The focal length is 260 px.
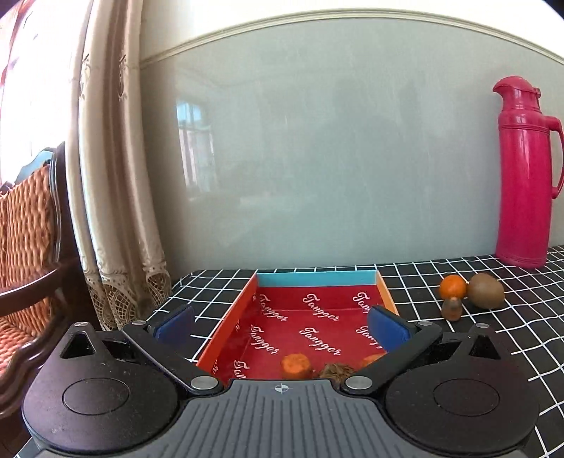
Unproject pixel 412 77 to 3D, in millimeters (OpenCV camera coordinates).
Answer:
(270, -341, 411)

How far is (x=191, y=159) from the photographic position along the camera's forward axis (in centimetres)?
55.3

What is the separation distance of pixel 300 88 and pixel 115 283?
564 mm

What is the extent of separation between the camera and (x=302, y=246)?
55.7 centimetres

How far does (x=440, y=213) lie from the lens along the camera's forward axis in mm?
478

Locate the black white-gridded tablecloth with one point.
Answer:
(525,333)

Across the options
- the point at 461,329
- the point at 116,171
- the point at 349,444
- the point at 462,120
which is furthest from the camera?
the point at 116,171

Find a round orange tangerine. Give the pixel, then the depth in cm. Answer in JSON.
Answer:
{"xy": [453, 286], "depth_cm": 30.5}

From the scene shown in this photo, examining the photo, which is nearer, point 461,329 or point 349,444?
point 349,444

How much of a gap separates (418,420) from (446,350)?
0.046 m

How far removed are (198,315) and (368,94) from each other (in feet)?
1.670

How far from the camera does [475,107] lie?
39.4 centimetres

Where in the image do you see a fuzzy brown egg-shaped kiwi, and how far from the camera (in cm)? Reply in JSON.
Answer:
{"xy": [485, 291], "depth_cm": 27.2}

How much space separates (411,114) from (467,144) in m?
0.141

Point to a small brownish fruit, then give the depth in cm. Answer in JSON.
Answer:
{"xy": [452, 308], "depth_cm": 28.0}

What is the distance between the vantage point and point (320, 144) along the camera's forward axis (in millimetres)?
493

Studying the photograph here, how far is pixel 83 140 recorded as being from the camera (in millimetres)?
408

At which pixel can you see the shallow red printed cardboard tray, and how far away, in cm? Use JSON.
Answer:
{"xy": [317, 278], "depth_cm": 34.9}

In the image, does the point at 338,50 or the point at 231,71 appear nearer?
the point at 338,50

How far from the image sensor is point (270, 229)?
561 millimetres

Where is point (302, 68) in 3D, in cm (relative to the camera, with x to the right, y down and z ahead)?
(4.3, -35.8, 45.2)

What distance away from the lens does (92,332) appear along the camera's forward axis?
7.5 centimetres
